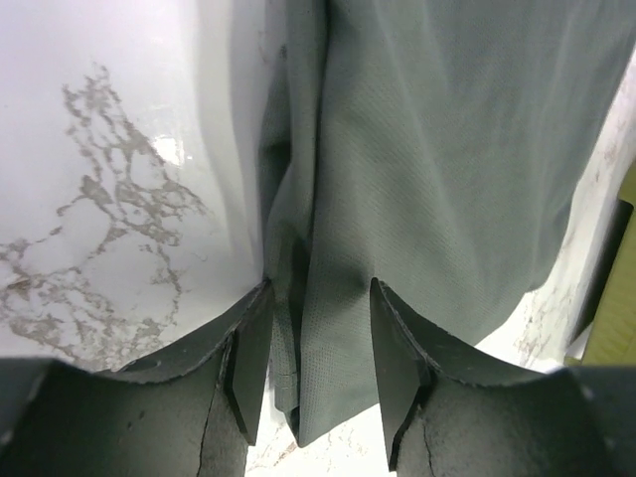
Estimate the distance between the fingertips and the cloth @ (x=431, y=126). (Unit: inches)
The cloth is located 3.2 inches from the end effector's fingertips.
